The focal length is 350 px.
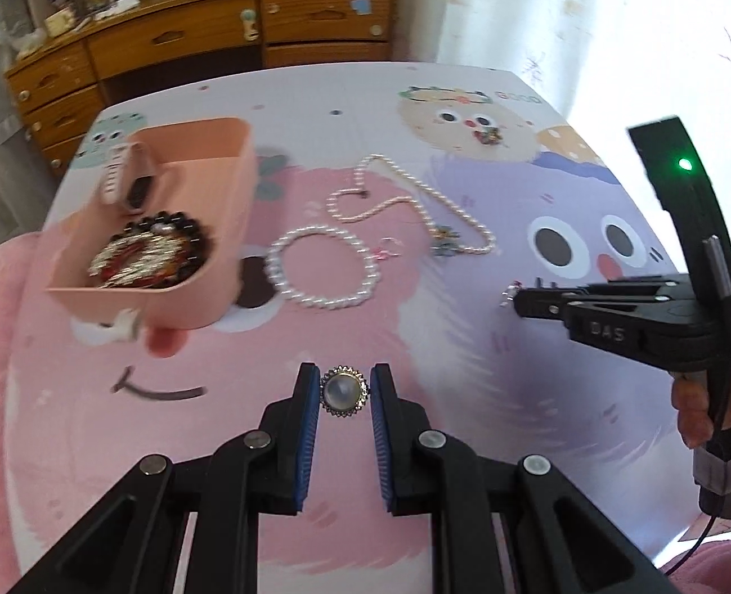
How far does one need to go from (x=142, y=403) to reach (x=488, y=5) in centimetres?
72.0

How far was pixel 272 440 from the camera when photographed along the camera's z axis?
7.4 cm

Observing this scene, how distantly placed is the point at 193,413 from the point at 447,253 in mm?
210

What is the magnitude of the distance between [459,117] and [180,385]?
393 millimetres

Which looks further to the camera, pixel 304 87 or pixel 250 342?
pixel 304 87

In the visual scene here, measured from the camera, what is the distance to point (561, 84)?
0.383m

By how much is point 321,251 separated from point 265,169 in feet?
0.357

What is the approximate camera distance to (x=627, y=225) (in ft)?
0.994

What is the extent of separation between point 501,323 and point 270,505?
20.8 centimetres

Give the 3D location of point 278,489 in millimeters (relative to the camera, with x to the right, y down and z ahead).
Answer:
(-18, 41, 63)

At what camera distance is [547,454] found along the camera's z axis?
188 millimetres

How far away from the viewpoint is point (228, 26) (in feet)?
2.056

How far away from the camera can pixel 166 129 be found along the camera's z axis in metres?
0.254

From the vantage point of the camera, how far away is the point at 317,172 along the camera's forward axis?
0.952ft

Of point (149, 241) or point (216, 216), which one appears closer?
point (149, 241)

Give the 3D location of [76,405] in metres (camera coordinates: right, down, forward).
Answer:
(-0.202, 0.081, 0.171)

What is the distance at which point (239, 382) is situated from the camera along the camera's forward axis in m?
0.198

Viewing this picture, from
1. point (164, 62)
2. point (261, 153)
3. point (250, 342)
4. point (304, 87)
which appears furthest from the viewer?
point (164, 62)

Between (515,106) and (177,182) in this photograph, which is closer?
(177,182)

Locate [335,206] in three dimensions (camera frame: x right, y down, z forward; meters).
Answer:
(-0.024, -0.073, 0.272)

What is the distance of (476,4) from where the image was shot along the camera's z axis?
16.39 inches

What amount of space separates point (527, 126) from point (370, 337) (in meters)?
0.356

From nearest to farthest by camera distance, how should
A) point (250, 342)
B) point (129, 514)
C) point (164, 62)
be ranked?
point (129, 514)
point (250, 342)
point (164, 62)
